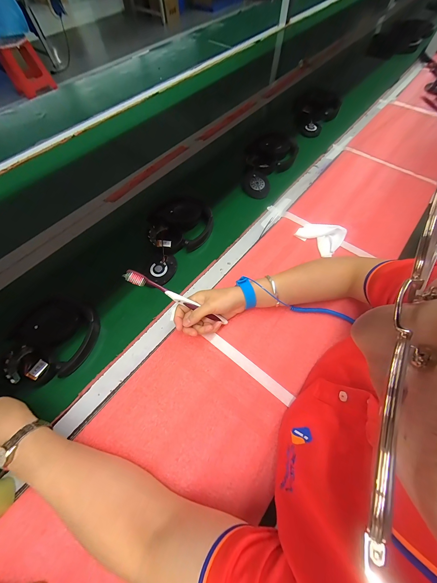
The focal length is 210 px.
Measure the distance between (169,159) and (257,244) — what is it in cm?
39.6

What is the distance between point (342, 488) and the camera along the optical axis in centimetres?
18.6

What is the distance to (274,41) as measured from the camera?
100.2 cm

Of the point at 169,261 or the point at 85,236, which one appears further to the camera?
the point at 85,236

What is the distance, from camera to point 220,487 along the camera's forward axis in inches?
11.60

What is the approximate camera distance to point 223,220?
0.535 m

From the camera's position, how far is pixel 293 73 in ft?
2.820

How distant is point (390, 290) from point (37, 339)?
594 mm

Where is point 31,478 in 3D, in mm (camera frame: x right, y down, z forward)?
(-230, 230, 258)

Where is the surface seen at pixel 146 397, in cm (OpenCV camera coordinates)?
(-11.8, 17.4, 34.3)

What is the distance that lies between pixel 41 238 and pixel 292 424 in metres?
0.649

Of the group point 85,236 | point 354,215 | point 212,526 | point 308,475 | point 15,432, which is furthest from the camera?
point 85,236

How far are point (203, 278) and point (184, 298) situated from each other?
0.362ft

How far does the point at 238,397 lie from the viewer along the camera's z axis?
0.343 m

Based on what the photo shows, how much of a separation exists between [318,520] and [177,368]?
0.250 m

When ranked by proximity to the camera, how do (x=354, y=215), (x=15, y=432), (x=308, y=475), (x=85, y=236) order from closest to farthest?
(x=308, y=475) → (x=15, y=432) → (x=354, y=215) → (x=85, y=236)

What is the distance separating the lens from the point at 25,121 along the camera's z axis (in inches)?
29.79

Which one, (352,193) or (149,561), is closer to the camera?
(149,561)

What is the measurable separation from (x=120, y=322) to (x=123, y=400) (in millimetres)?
149

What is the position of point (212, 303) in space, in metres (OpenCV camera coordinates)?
(-0.010, 0.020, 0.342)

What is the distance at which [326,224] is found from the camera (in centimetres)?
49.4

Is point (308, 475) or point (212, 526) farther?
point (212, 526)

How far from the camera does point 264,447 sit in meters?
0.312
